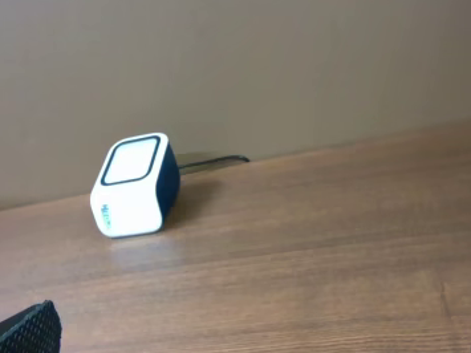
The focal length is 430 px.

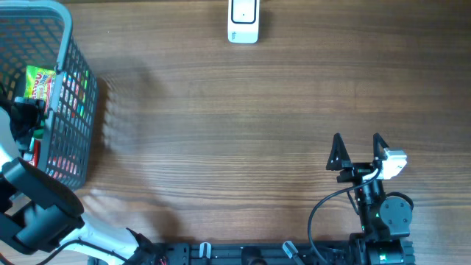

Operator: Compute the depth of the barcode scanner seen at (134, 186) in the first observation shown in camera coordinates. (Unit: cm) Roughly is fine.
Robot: 52 cm
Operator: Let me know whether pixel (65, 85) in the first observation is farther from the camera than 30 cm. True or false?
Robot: true
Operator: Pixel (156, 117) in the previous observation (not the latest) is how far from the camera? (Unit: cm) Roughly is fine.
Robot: 64 cm
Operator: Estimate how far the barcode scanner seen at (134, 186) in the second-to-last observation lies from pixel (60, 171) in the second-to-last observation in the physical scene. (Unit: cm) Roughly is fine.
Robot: 25 cm
